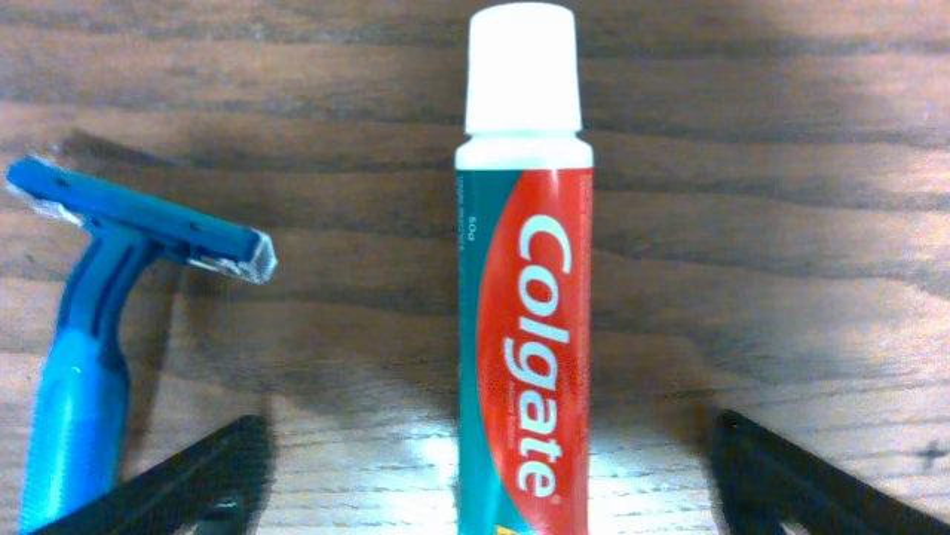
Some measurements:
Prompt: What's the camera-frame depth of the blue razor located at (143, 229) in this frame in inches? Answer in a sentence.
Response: From where the picture was taken, the blue razor located at (143, 229) is about 3.1 inches away.

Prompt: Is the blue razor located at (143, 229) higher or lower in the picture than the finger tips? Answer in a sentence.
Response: The blue razor located at (143, 229) is higher in the picture.

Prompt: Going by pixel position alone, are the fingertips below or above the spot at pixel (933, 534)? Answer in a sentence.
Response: The fingertips appear above the spot at pixel (933, 534) in the picture.

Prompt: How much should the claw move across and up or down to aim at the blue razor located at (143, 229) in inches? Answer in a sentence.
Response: Depth aside, aligning with the blue razor located at (143, 229) needs a move of 2.1 inches left and 1.7 inches up.

